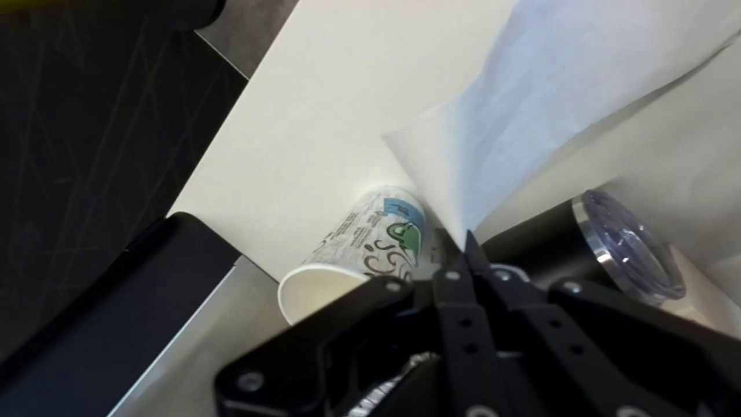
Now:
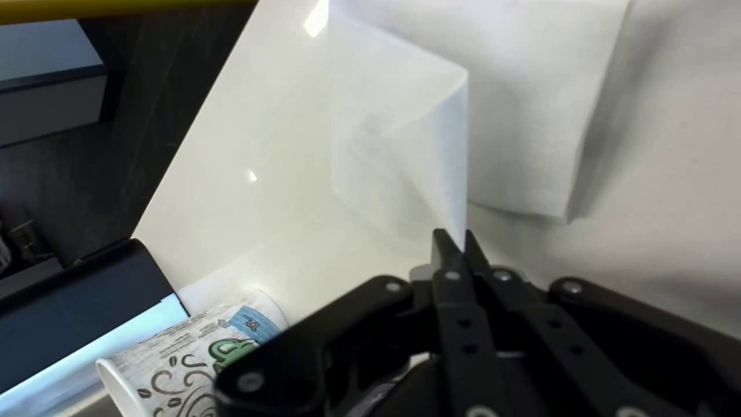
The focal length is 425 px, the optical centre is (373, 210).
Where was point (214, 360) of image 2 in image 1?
[397, 241]
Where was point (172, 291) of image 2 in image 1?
[240, 253]
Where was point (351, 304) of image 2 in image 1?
on the gripper
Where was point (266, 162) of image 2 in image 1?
[414, 14]
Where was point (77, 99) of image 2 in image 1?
out of view
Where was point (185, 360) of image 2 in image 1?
[378, 245]
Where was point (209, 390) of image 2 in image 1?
on the gripper
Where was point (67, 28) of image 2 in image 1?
out of view
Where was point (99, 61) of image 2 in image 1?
out of view
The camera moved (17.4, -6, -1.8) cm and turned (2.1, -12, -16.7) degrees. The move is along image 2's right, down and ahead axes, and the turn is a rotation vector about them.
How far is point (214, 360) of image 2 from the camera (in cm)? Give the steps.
Same point in image 1: (397, 241)
Lens distortion: small
With the camera's turn undone = (397, 241) rotated by (-2.1, 12, 16.7) degrees = (475, 277)
Disparity in x = 475 - 214 = 261 px
Pixels from centre = 475 - 373 = 102 px
Depth = (focal length × move right - pixels from centre × move ahead) / disparity = (425 × 17.4 - 102 × (-1.8)) / 261 = (7395 - (-183.6)) / 261 = 7578.6 / 261 = 29.0 cm
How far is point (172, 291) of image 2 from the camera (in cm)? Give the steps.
Same point in image 1: (240, 253)
Lens distortion: small
With the camera's turn undone = (240, 253) rotated by (-2.1, 12, 16.7) degrees = (323, 241)
Disparity in x = 323 - 172 = 151 px
Pixels from centre = 323 - 373 = -50 px
Depth = (focal length × move right - pixels from centre × move ahead) / disparity = (425 × 17.4 - (-50) × (-1.8)) / 151 = (7395 - 90) / 151 = 7305 / 151 = 48.4 cm
